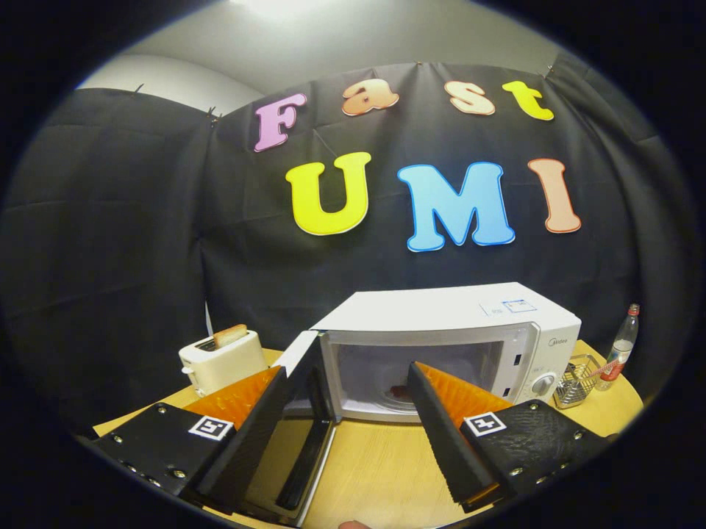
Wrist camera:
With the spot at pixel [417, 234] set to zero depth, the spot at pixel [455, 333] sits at -0.425 m.
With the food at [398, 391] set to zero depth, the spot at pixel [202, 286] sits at 0.459 m.
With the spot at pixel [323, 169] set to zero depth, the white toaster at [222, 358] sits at -0.341 m.
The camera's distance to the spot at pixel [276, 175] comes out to 0.809 m.
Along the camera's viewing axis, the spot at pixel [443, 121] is 0.640 m out.
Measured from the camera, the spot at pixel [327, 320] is 0.348 m away.
